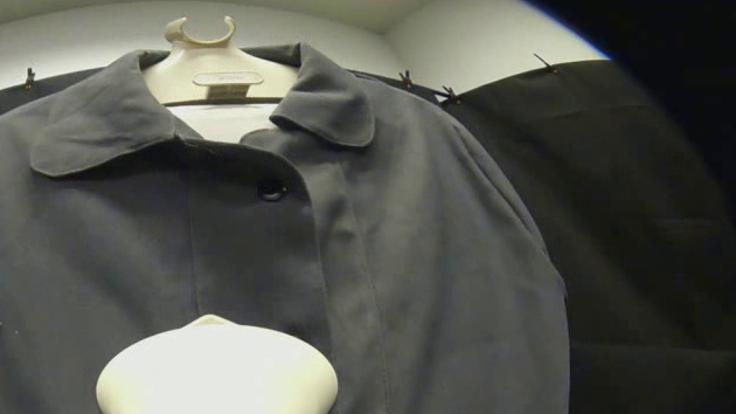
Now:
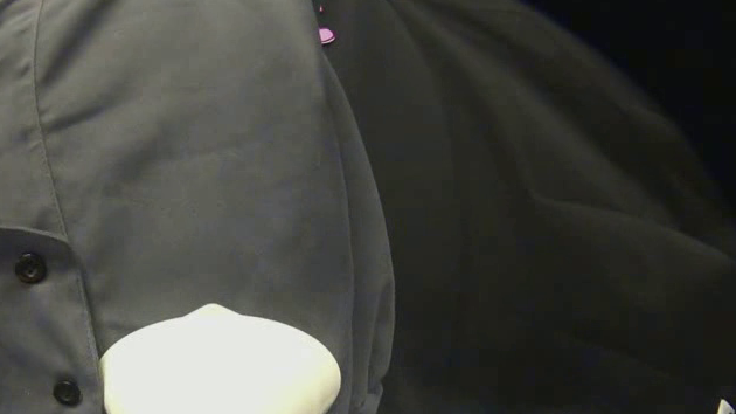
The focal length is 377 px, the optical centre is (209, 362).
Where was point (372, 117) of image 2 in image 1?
hidden
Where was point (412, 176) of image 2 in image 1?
hidden
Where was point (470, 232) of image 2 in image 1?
hidden
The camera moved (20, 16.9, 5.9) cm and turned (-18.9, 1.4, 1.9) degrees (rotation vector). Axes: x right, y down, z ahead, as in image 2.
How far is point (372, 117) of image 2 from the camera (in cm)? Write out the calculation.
In image 1: hidden, so can't triangulate
Estimated depth ≈ 73.5 cm
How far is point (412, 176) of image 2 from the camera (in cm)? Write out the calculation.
In image 1: hidden, so can't triangulate
Estimated depth ≈ 81.7 cm
